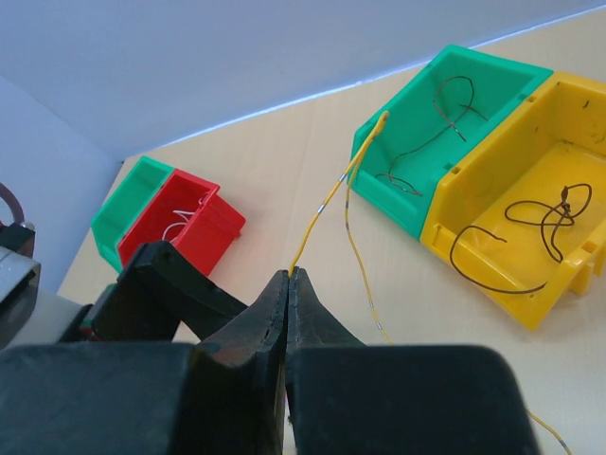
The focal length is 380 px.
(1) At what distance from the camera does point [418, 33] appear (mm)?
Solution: 502 mm.
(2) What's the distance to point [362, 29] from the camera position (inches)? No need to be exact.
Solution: 20 in.
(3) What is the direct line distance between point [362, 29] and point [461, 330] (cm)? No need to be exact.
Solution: 41 cm.
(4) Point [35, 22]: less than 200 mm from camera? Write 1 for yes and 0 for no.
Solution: 0
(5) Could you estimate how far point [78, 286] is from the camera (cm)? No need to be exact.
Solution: 67 cm.
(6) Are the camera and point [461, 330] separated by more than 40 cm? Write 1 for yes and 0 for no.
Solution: 0
